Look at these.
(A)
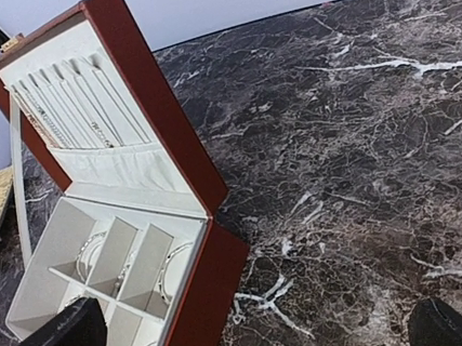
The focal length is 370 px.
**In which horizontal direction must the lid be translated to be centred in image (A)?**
right

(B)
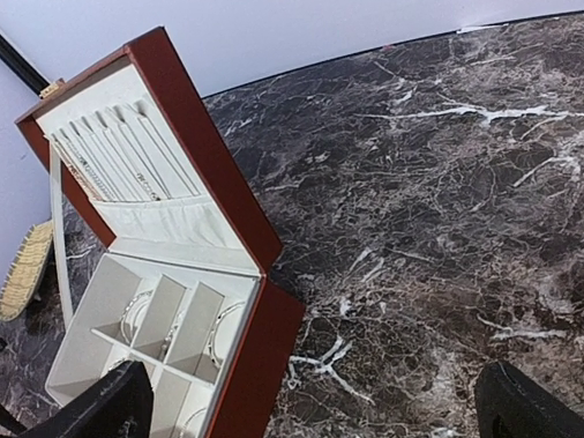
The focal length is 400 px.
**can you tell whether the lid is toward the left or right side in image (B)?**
left

